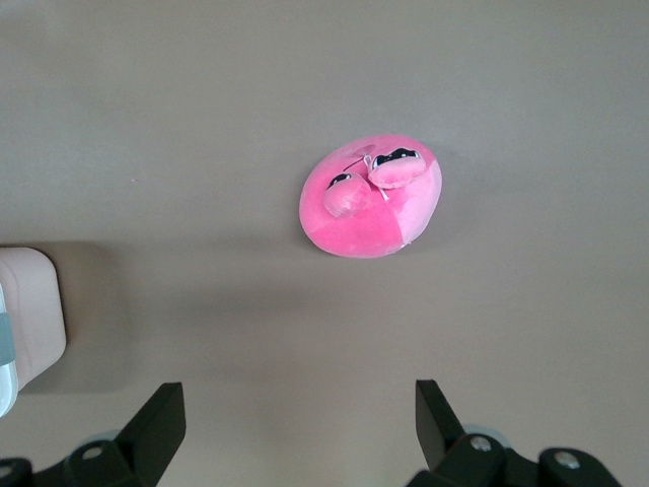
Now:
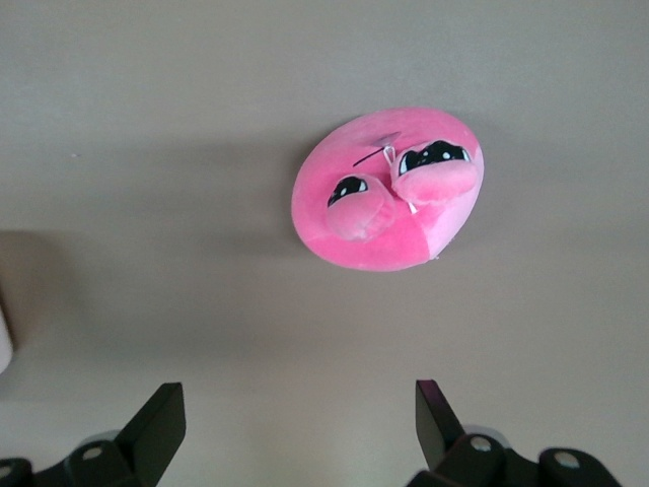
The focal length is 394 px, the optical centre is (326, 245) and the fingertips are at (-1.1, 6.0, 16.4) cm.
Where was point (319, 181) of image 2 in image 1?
[319, 183]
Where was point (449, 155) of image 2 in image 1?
[405, 155]
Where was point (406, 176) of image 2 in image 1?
[376, 169]
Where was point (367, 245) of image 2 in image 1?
[354, 226]
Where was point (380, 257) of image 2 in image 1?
[365, 238]
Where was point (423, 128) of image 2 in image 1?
[391, 144]
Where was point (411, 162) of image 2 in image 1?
[380, 161]
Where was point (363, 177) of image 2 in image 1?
[349, 173]
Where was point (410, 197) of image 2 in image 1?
[380, 182]
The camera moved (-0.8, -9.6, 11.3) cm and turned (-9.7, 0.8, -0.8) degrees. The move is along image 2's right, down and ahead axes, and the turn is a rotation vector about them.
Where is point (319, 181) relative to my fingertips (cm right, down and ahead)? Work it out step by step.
Match in image 1: (319, 183)
Lens distortion: small
Corrected for the turn = (319, 183) rotated by (9.7, -0.8, 0.8) degrees = (314, 112)
Parallax in y = 112 - 181 = -69 px
Pixels from centre = 112 - 245 = -133 px
Depth = (focal length * move down - pixels from centre * move ahead) / parallax = (394 * (-9.6) - (-133) * 11.3) / (-69) = (-3782.4 - (-1502.9)) / (-69) = -2279.5 / (-69) = 33.0 cm
Right of the camera = (x - centre x) * depth / focal length = (319 - 326) * 33.0 / 394 = -0.6 cm
Down from the camera = (y - centre y) * depth / focal length = (181 - 245) * 33.0 / 394 = -5.4 cm
Offset = (right, down, depth) - fingertips = (-0.6, -5.4, 33.0) - (-1.1, 6.0, 16.4) = (0.5, -11.4, 16.6) cm
Between the fingers? no
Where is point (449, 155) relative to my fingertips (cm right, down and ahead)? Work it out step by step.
Match in image 1: (405, 155)
Lens distortion: small
Corrected for the turn = (405, 155) rotated by (9.7, -0.8, 0.8) degrees = (405, 83)
Parallax in y = 83 - 155 = -72 px
Pixels from centre = 83 - 245 = -162 px
Depth = (focal length * move down - pixels from centre * move ahead) / parallax = (394 * (-9.6) - (-162) * 11.3) / (-72) = (-3782.4 - (-1830.6)) / (-72) = -1951.8 / (-72) = 27.1 cm
Right of the camera = (x - centre x) * depth / focal length = (449 - 326) * 27.1 / 394 = 8.5 cm
Down from the camera = (y - centre y) * depth / focal length = (155 - 245) * 27.1 / 394 = -6.2 cm
Offset = (right, down, depth) - fingertips = (8.5, -6.2, 27.1) - (-1.1, 6.0, 16.4) = (9.6, -12.2, 10.7) cm
Between the fingers? no
